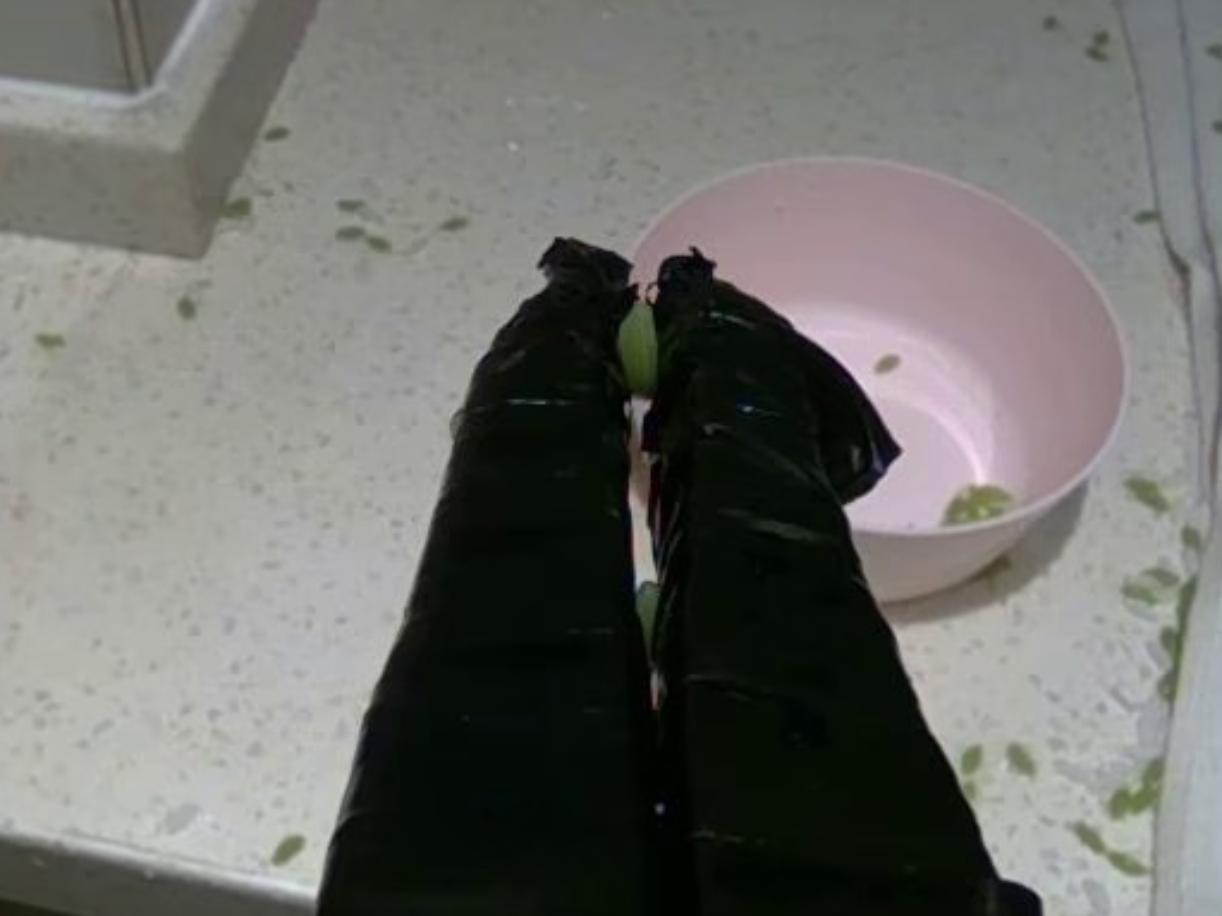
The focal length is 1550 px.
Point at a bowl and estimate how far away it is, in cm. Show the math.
Location: (974, 307)
Edges: (779, 161), (1043, 516)
Span in pixels = √((1043 − 779)² + (516 − 161)²) = 442 px
Actual span ≈ 11.4 cm
Distance from the camera = focal length × actual span / span in pixels = 1550 × 11.4 / 442 = 40.0 cm
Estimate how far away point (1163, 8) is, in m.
0.530
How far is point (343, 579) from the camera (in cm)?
37.7
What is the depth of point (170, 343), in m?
0.425
